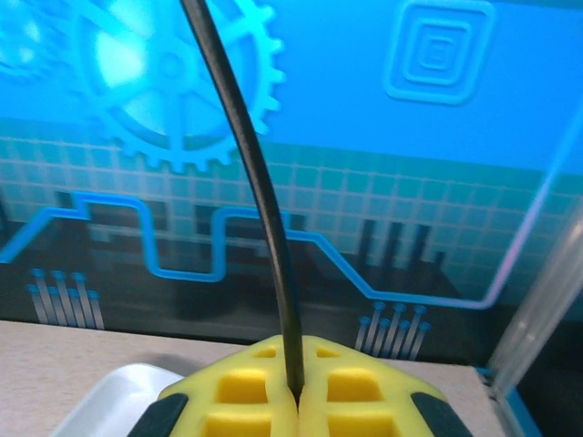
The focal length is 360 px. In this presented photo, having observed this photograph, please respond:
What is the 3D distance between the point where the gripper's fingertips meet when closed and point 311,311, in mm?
569

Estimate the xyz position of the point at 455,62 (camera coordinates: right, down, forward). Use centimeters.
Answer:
(19.9, -19.6, 43.2)

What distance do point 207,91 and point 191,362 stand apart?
1.529 ft

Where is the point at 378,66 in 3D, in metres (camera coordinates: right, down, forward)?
(0.106, -0.193, 0.440)

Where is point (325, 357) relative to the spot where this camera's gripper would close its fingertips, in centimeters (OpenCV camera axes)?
(0.6, -0.5, -1.6)

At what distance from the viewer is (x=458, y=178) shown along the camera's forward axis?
0.506 m

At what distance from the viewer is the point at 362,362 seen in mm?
74

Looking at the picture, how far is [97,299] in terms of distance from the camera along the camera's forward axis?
653mm

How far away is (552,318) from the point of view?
574 millimetres

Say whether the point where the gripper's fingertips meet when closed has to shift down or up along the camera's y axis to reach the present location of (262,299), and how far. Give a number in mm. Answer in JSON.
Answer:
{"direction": "down", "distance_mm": 103}

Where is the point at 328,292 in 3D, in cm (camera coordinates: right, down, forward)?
(6.2, 12.3, 62.3)

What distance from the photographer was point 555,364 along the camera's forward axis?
0.572 meters

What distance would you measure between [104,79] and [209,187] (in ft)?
0.643

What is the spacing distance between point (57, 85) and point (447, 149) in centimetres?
53.2

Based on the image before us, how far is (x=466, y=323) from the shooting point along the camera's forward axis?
64.3 cm

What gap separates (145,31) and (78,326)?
55.7cm

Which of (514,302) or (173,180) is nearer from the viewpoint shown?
(173,180)

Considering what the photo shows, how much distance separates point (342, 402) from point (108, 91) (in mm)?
525

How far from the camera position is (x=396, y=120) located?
0.471m

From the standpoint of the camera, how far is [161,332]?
688mm

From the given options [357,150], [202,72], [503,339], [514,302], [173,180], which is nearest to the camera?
[202,72]

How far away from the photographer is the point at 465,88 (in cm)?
44.6

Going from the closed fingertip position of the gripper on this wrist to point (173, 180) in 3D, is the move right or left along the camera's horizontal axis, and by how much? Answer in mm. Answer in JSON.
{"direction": "left", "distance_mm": 180}

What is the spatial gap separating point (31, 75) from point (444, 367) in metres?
0.821

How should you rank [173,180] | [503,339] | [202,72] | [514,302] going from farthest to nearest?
[503,339] → [514,302] → [173,180] → [202,72]

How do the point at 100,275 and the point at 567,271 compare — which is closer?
the point at 567,271

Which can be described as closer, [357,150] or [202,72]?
[202,72]
